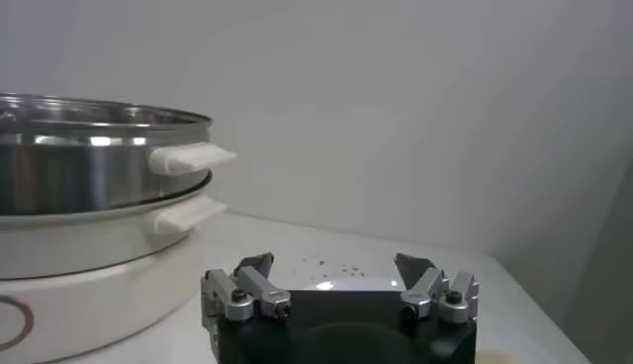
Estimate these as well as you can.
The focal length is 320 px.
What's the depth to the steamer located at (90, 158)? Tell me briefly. The depth of the steamer located at (90, 158) is 10.0 in.
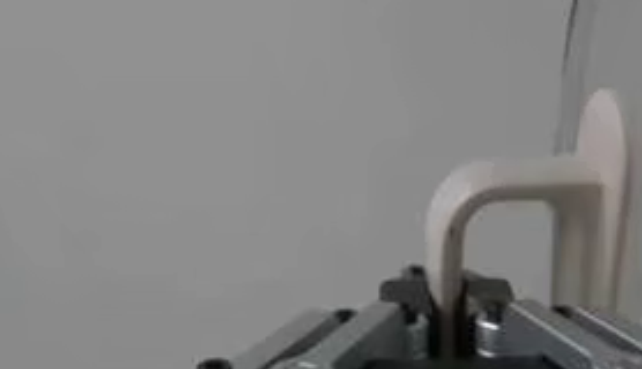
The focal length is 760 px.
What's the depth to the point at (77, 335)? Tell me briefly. The depth of the point at (77, 335) is 28.1 in.
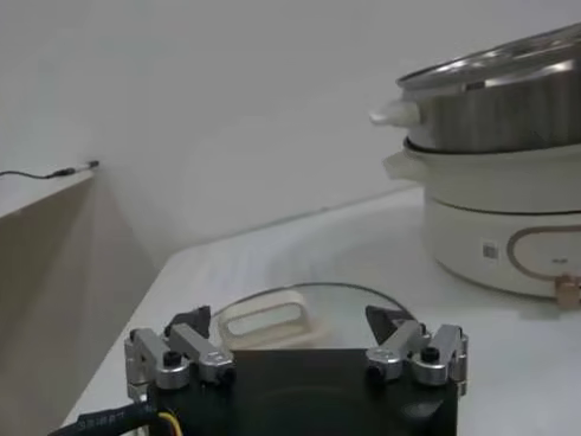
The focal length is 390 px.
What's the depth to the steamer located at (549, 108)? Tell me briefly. The depth of the steamer located at (549, 108) is 11.7 in.
